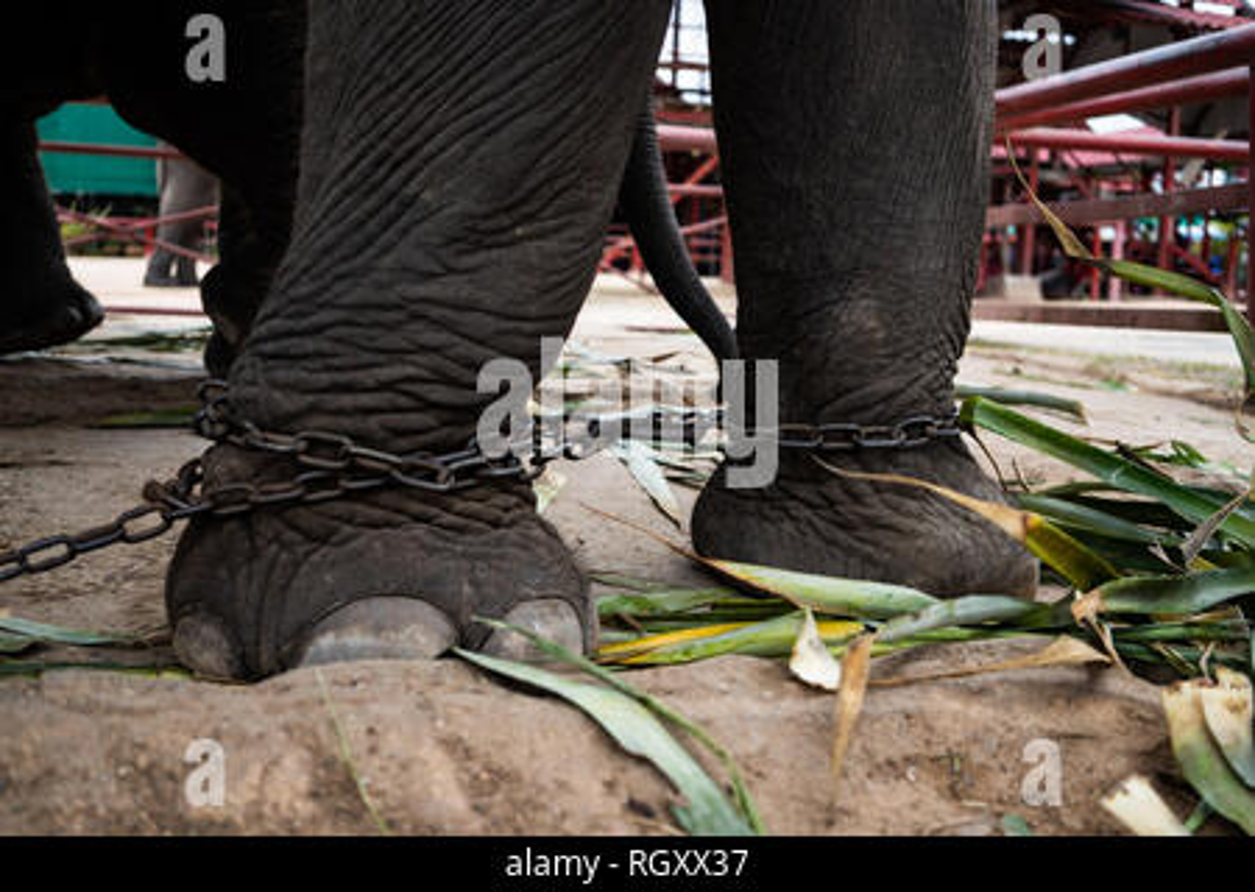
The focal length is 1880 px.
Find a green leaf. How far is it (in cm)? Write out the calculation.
Location: (637, 742)
Edge pixels: (455, 650), (751, 832)
Span in pixels = √((751 - 455)² + (832 - 650)²) = 347 px
Actual span ≈ 28.0 cm
Depth = focal length · actual span / span in pixels = 1880 · 28.0 / 347 = 151.7 cm
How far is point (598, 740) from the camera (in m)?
1.545
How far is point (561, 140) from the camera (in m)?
1.731
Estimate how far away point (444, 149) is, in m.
1.722
